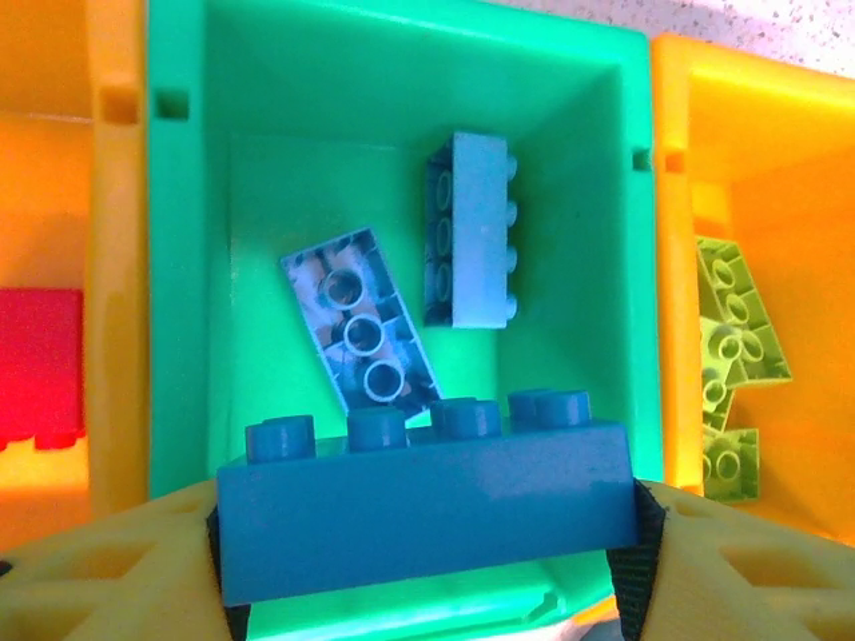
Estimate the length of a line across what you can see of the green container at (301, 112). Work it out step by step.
Actual size ≈ 11.6 cm
Opposite edges: (151, 248), (653, 245)
Size in the image = √((653 − 151)² + (248 − 245)²) = 502 px
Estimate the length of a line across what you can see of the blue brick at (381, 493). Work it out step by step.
Actual size ≈ 6.2 cm
Opposite edges: (219, 518), (627, 456)
Size in the image = √((627 − 219)² + (518 − 456)²) = 413 px
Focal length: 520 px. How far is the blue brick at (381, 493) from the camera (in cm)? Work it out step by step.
Distance from the camera = focal length × actual size ÷ size in the image = 520 × 6.2 ÷ 413 = 7.8 cm
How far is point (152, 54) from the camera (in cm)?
10.1
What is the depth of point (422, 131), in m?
0.175
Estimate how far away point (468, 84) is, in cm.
14.8
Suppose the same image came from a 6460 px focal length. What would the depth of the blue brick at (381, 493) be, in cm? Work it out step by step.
Distance from the camera = focal length × actual size ÷ size in the image = 6460 × 6.2 ÷ 413 = 97.0 cm
